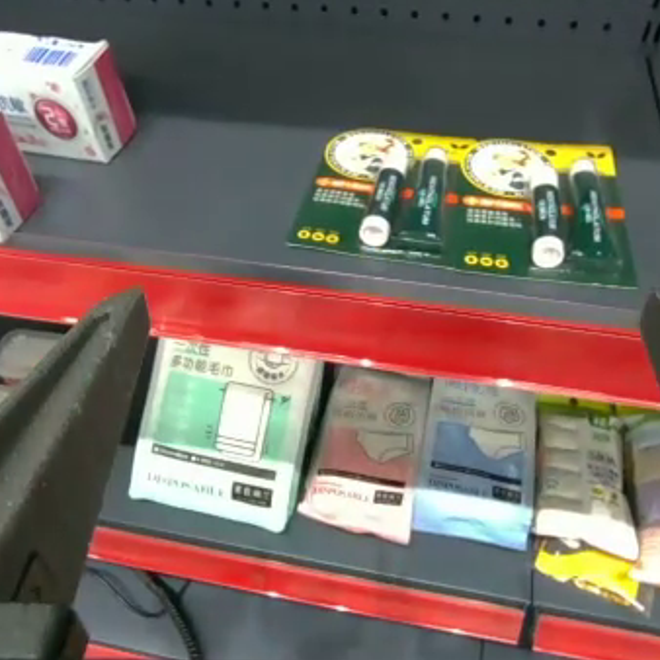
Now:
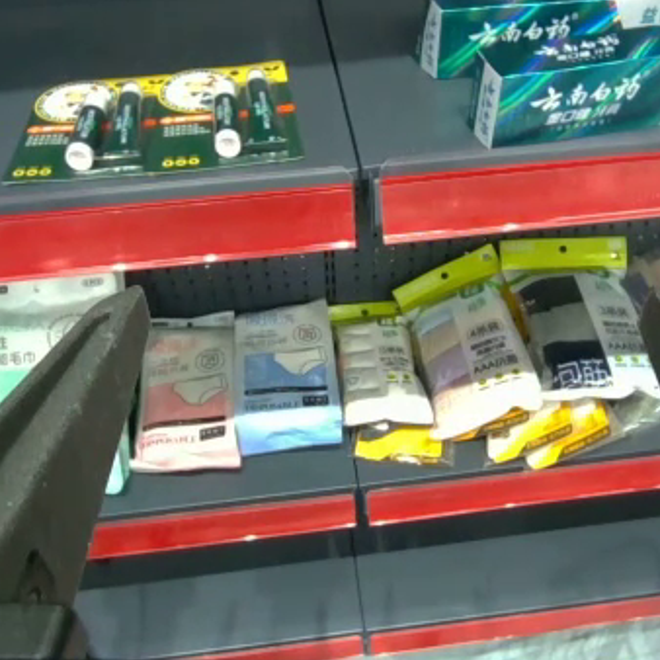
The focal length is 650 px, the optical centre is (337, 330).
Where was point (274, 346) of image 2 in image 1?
[471, 418]
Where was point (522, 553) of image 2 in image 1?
out of view
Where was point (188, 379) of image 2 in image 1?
[373, 431]
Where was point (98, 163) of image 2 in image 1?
[393, 242]
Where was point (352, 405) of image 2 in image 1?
[546, 511]
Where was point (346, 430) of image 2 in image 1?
[531, 536]
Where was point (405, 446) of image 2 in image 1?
[594, 573]
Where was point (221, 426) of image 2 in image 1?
[399, 493]
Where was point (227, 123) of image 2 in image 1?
[551, 228]
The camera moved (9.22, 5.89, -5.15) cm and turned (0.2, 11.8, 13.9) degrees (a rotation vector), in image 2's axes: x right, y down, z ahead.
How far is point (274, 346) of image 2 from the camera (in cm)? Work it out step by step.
Same point in image 1: (471, 418)
Lens distortion: small
Without the rotation = (471, 418) rotated by (-0.2, -11.8, -13.9) degrees = (354, 400)
Shift in x = 354 - 274 = 80 px
Pixels from centre = 354 - 337 = 17 px
Depth = (focal length * move right - pixels from centre * move ahead) / shift = (650 * 9.22 - 17 * (-5.15)) / 80 = (5993 - (-87.55)) / 80 = 6080.55 / 80 = 76.0 cm
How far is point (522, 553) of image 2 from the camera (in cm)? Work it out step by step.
Same point in image 1: out of view, so can't triangulate
Estimated depth ≈ 99.3 cm
